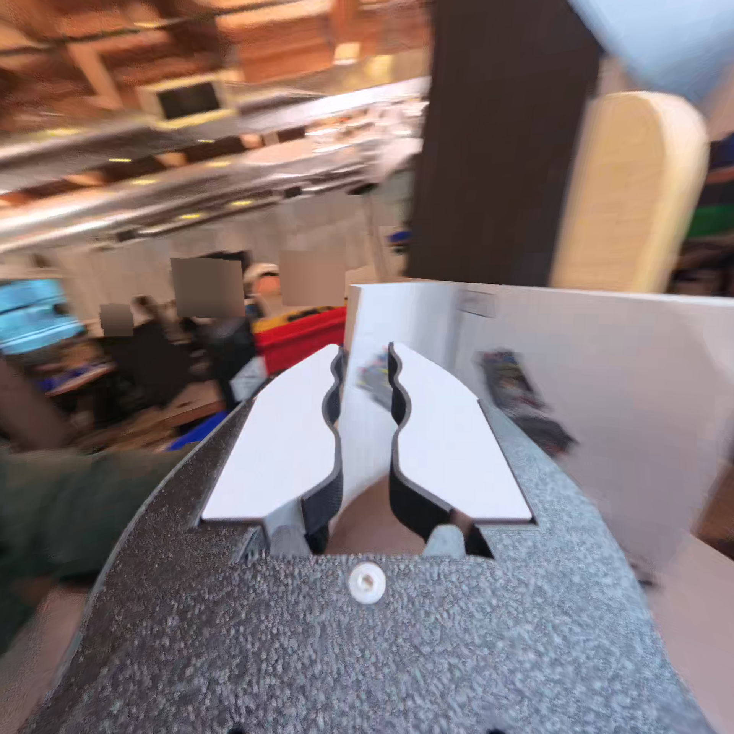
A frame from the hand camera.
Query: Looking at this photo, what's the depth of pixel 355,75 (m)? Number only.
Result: 3.23
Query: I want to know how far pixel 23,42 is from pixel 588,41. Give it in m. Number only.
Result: 4.41
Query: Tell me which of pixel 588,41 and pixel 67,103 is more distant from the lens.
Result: pixel 67,103
